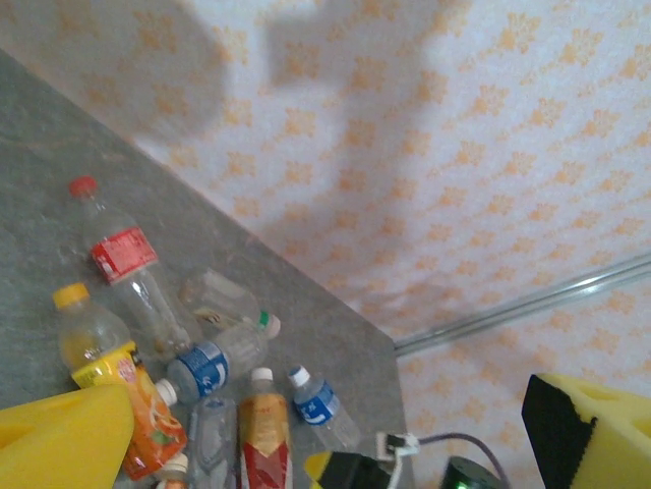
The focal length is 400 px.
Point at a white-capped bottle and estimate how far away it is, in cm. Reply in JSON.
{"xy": [317, 402], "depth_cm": 63.3}
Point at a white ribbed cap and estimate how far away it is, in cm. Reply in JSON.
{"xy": [260, 374], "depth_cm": 57.6}
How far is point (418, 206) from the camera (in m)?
0.742
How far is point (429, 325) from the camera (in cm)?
105.9
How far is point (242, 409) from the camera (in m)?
0.532
